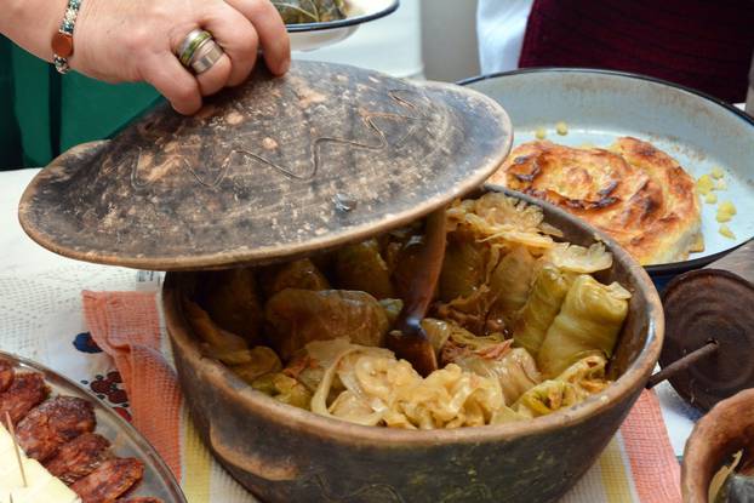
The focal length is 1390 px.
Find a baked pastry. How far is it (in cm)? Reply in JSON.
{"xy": [613, 193], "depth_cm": 118.2}
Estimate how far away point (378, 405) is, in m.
0.766
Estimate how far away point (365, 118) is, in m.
0.781
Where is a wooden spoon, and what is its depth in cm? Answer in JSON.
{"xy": [420, 299], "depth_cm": 84.5}
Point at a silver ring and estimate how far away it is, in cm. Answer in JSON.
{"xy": [199, 51], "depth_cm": 75.2}
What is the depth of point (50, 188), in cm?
81.9
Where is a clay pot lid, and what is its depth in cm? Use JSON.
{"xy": [267, 171], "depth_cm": 75.2}
